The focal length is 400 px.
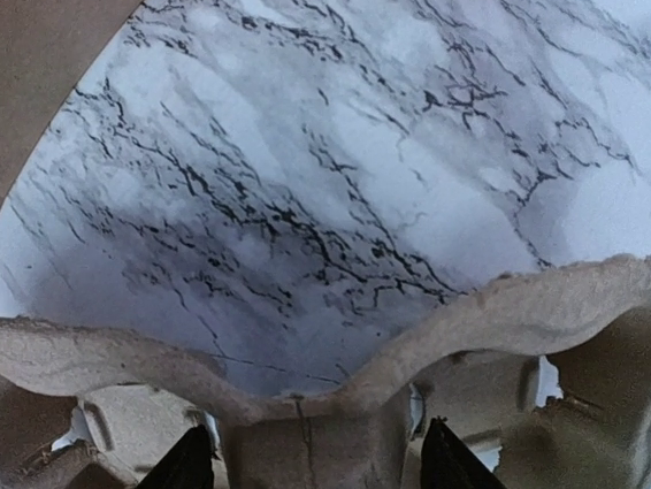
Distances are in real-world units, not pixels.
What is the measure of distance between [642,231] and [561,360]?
0.06 meters

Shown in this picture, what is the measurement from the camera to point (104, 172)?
0.10 meters

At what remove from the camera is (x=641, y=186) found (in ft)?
0.36

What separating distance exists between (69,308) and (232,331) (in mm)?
54

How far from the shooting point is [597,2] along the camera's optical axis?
9.9cm

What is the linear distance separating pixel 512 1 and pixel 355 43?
0.05m

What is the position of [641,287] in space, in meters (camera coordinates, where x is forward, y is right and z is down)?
(0.060, 0.061, 0.008)

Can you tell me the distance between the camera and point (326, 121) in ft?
0.33

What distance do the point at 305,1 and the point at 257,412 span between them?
102 mm

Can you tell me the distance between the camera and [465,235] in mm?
108

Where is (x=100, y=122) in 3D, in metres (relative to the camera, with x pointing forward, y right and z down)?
(0.097, -0.064, -0.035)

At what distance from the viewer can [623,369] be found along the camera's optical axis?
3.08 inches

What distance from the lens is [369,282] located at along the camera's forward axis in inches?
4.29

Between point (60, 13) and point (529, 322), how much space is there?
12.0cm

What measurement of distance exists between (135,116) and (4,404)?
8.4 centimetres

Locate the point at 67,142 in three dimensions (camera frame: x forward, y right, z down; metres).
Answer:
(0.097, -0.076, -0.030)

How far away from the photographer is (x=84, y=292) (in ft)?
0.34

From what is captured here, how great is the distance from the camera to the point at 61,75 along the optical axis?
8.6 centimetres
